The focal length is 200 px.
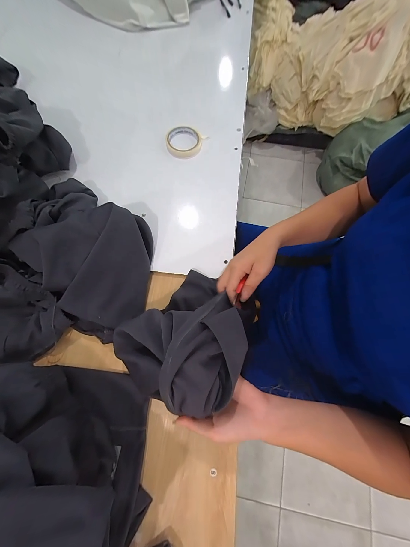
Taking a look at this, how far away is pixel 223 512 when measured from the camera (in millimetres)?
314

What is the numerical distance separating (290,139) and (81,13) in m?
1.314

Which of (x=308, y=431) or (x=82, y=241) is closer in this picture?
(x=308, y=431)

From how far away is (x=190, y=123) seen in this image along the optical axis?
3.798 feet

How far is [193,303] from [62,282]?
0.735 ft

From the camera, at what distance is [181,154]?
19.63 inches

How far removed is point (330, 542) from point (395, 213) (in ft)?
4.730

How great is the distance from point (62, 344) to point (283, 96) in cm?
170.2

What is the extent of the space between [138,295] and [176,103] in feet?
3.609

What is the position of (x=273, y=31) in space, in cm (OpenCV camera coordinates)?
(43.4, -153.6, 124.4)

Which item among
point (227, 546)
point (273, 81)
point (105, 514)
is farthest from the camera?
point (273, 81)

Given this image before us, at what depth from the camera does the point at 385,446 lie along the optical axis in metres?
0.244

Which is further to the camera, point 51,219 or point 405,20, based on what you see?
point 405,20

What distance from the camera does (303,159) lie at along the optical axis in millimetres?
1459

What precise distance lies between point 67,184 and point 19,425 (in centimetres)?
43.3

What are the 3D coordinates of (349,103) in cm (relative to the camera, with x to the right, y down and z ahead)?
(81.7, -96.4, 111.0)

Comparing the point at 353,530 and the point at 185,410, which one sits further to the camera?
the point at 353,530

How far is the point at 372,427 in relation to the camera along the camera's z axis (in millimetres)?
263

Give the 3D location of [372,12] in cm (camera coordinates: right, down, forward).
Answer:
(83.6, -129.7, 97.6)

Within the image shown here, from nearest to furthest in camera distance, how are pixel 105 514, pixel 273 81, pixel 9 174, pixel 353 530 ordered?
pixel 105 514, pixel 9 174, pixel 353 530, pixel 273 81

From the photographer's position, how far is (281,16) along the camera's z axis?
1.286 meters

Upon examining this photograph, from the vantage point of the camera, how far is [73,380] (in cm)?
35.5

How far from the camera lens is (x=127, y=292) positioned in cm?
38.5
